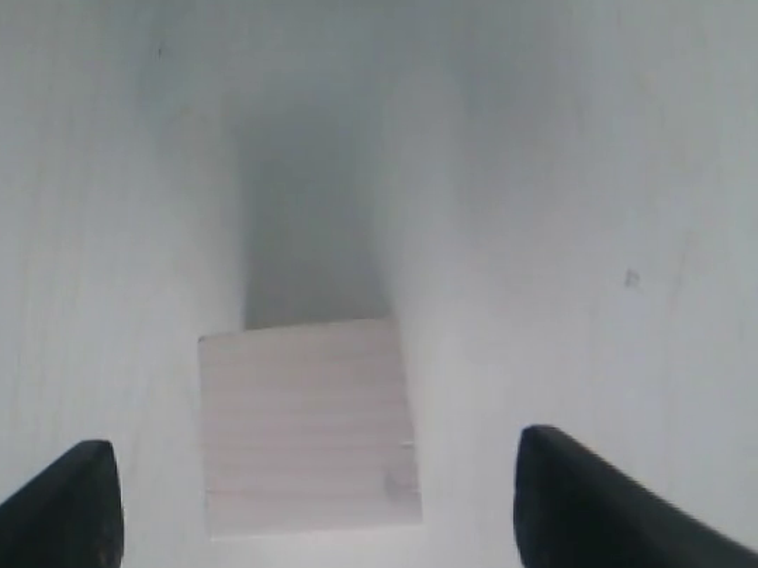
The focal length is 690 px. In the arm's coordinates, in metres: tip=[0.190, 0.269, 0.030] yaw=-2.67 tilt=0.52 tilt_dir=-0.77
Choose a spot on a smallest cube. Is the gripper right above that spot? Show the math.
Smallest cube: pixel (308, 425)
Spot straight below the gripper: (321, 480)
Gap right in the image ≈ -0.002 m
Gap up in the image ≈ 0.009 m
Image right, in the arm's axes = (cos(yaw), sin(yaw)) = (cos(-2.67), sin(-2.67)) = (-0.891, -0.454)
Image up, in the arm's axes = (-sin(yaw), cos(yaw)) = (0.454, -0.891)
Move = gap right · image right + gap up · image up = -0.002 · (-0.891, -0.454) + 0.009 · (0.454, -0.891) = (0.006, -0.007) m
Goal = tip + move = (0.190, 0.269) + (0.006, -0.007) = (0.196, 0.262) m
Length of the move = √(0.006² + (-0.007)²) = 0.009 m
Lined up (within 0.02 m)? 0.009 < 0.02, so yes
